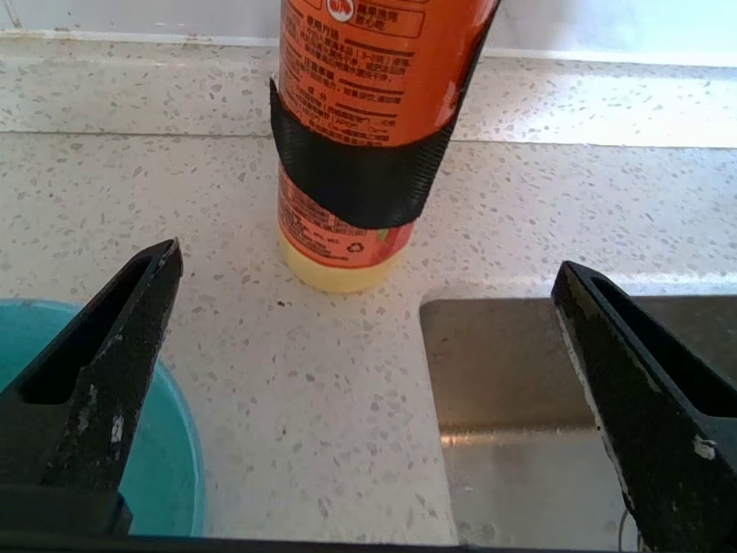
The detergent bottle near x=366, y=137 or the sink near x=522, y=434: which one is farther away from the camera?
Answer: The sink
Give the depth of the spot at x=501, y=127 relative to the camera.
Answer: 11.1 inches
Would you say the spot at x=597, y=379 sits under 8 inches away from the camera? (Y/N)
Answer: Y
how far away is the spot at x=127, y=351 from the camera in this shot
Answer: 3.4 inches
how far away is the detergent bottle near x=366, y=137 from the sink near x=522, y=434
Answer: 12.7 inches
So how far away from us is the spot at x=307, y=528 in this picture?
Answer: 6.5 inches
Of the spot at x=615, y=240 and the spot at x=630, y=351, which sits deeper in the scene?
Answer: The spot at x=615, y=240
